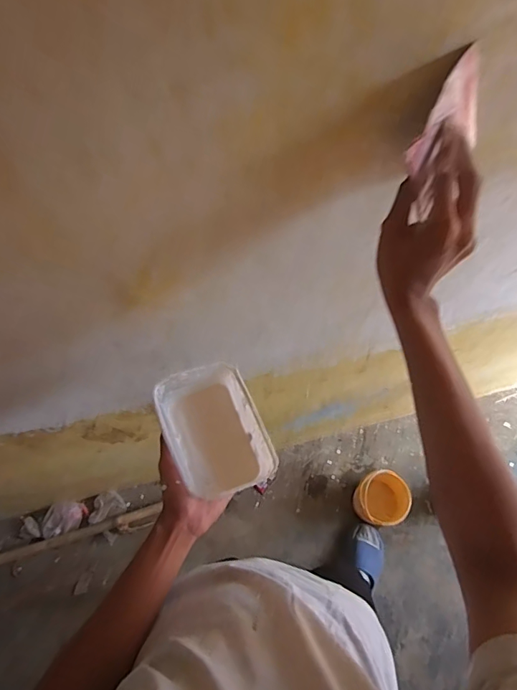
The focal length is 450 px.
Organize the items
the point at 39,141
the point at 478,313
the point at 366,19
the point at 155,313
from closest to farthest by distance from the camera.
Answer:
1. the point at 366,19
2. the point at 39,141
3. the point at 155,313
4. the point at 478,313

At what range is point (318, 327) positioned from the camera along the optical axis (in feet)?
2.620

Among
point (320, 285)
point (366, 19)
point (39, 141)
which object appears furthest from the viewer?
point (320, 285)

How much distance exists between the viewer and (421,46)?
1.181 feet

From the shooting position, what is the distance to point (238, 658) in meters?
0.373

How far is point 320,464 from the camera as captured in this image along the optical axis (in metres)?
1.585

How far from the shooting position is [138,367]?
2.488ft

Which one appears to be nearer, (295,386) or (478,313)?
(478,313)

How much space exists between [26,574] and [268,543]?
775 millimetres

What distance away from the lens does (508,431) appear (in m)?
1.614

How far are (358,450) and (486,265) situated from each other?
1.016m

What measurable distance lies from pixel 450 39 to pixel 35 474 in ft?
3.956

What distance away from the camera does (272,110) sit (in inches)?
15.08

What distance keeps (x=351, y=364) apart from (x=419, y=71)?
690 millimetres

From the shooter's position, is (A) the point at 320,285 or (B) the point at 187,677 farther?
(A) the point at 320,285

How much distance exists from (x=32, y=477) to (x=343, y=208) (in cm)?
105.2

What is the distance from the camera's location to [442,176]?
15.58 inches

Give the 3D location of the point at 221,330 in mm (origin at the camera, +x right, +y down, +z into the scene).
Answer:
(-58, -23, 717)

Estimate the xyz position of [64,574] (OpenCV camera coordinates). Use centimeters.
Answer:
(-62.1, 73.5, 143.9)

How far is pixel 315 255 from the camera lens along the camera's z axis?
595mm

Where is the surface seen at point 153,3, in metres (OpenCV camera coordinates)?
(-0.066, -0.215, 0.286)

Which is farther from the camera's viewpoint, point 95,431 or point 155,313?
point 95,431

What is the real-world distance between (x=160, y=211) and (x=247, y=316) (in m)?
0.274
